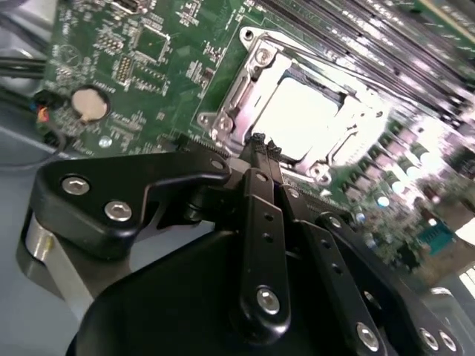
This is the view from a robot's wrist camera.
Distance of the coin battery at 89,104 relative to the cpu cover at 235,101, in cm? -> 8.8 cm
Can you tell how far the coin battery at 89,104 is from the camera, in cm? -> 17.7 cm
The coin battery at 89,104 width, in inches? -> 0.9 in
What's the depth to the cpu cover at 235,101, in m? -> 0.174 m
